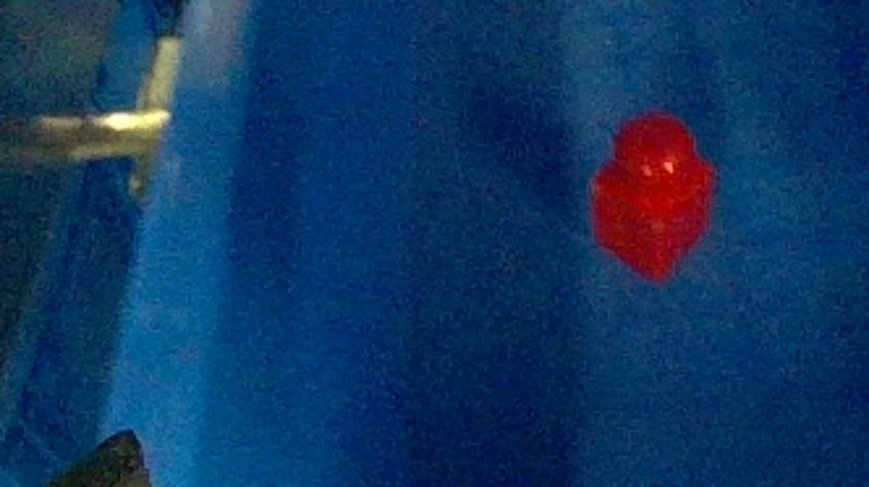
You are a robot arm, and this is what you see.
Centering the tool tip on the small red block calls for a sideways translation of 39 millimeters to the right.
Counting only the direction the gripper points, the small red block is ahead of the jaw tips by 237 millimeters.
